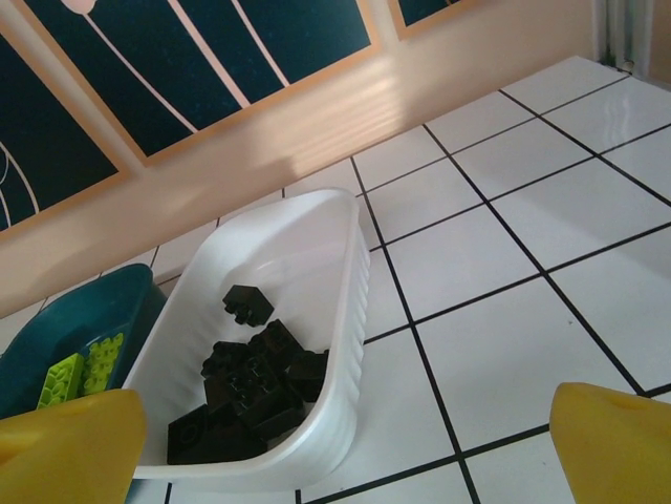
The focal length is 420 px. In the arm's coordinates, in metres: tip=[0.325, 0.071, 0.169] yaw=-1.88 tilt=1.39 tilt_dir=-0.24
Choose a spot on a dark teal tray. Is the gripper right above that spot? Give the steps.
Dark teal tray: at (122, 301)
Spot straight below the gripper: below the image
Error right in the image ≈ -0.300 m
Error up in the image ≈ 0.268 m
Image right, in the arm's axes = (cos(yaw), sin(yaw)) = (cos(-1.88), sin(-1.88)) = (-0.304, -0.953)
Image up, in the arm's axes = (-sin(yaw), cos(yaw)) = (0.953, -0.304)
Move = error right × image right + error up × image up = -0.300 × (-0.304, -0.953) + 0.268 × (0.953, -0.304) = (0.347, 0.204) m
New position = tip + move = (0.325, 0.071) + (0.347, 0.204) = (0.672, 0.275) m
Distance to move = √(0.347² + 0.204²) = 0.403 m
Lined up (within 0.02 m)? 0.403 ≥ 0.02, so no
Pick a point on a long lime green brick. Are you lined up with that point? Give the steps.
Long lime green brick: at (64, 375)
Spot straight below the gripper: below the image
Error right in the image ≈ -0.319 m
Error up in the image ≈ 0.178 m
Image right, in the arm's axes = (cos(yaw), sin(yaw)) = (cos(-1.88), sin(-1.88)) = (-0.304, -0.953)
Image up, in the arm's axes = (-sin(yaw), cos(yaw)) = (0.953, -0.304)
Move = error right × image right + error up × image up = -0.319 × (-0.304, -0.953) + 0.178 × (0.953, -0.304) = (0.267, 0.250) m
New position = tip + move = (0.325, 0.071) + (0.267, 0.250) = (0.592, 0.321) m
Distance to move = √(0.267² + 0.250²) = 0.366 m
Lined up (within 0.02 m)? 0.366 ≥ 0.02, so no
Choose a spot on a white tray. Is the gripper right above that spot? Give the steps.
White tray: at (297, 247)
Spot straight below the gripper: below the image
Error right in the image ≈ -0.101 m
Error up in the image ≈ 0.279 m
Image right, in the arm's axes = (cos(yaw), sin(yaw)) = (cos(-1.88), sin(-1.88)) = (-0.304, -0.953)
Image up, in the arm's axes = (-sin(yaw), cos(yaw)) = (0.953, -0.304)
Move = error right × image right + error up × image up = -0.101 × (-0.304, -0.953) + 0.279 × (0.953, -0.304) = (0.297, 0.011) m
New position = tip + move = (0.325, 0.071) + (0.297, 0.011) = (0.622, 0.082) m
Distance to move = √(0.297² + 0.011²) = 0.297 m
Lined up (within 0.02 m)? 0.297 ≥ 0.02, so no
